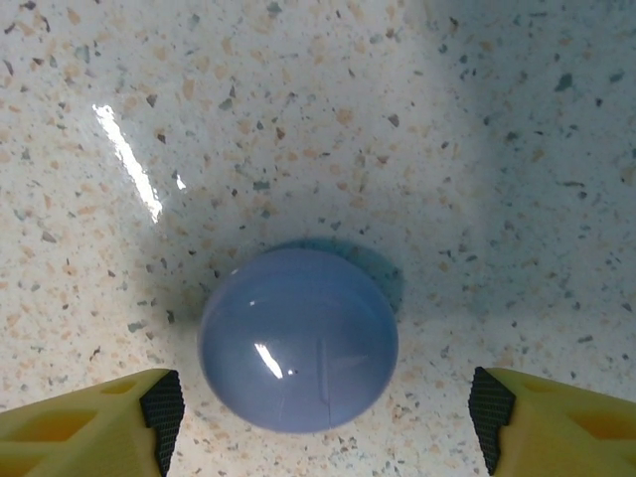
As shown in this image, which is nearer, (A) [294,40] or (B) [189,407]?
(A) [294,40]

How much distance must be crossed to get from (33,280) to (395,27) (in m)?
0.11

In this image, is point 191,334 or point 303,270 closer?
point 303,270

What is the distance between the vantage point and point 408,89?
8.8 centimetres

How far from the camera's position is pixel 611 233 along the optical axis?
10.1 centimetres

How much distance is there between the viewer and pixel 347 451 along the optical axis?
0.12 metres

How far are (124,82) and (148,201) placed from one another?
2.7 centimetres

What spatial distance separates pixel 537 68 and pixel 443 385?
0.289 feet

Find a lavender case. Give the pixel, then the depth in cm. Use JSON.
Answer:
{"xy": [298, 338], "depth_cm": 8.9}

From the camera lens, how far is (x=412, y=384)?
0.380 ft

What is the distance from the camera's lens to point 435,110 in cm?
8.9

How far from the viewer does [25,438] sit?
0.212ft

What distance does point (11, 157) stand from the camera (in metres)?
0.09

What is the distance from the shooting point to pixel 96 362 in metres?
0.11

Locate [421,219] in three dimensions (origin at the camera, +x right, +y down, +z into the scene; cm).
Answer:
(2.6, -0.6, 9.8)

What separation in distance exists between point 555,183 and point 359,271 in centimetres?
5.4

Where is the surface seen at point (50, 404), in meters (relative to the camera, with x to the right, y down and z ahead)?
(-0.050, 0.030, 0.071)
